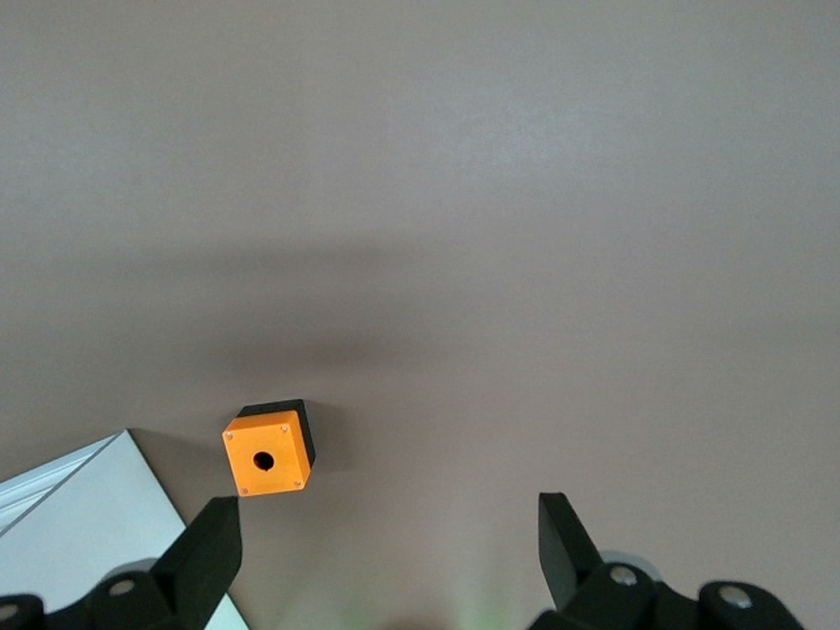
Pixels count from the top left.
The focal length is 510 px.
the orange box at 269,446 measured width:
0.088 m
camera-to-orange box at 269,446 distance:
0.518 m
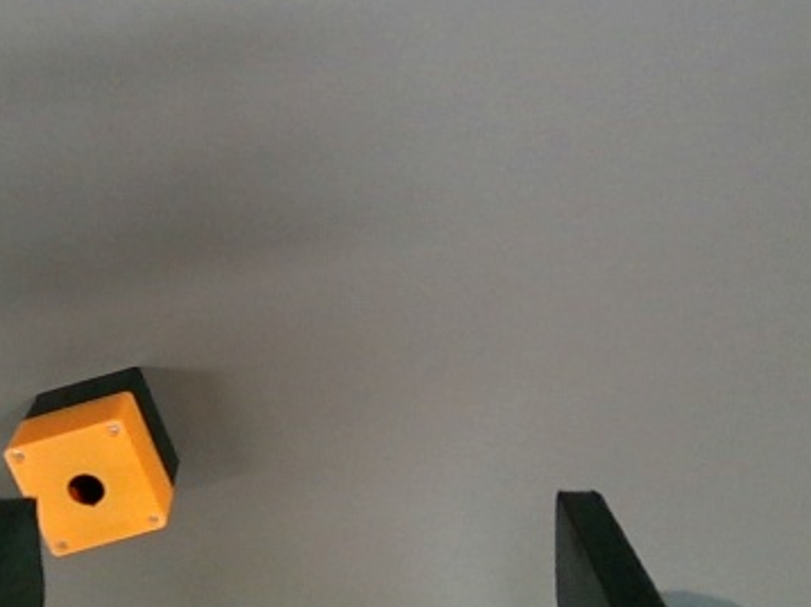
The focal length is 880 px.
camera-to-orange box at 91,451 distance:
0.497 m
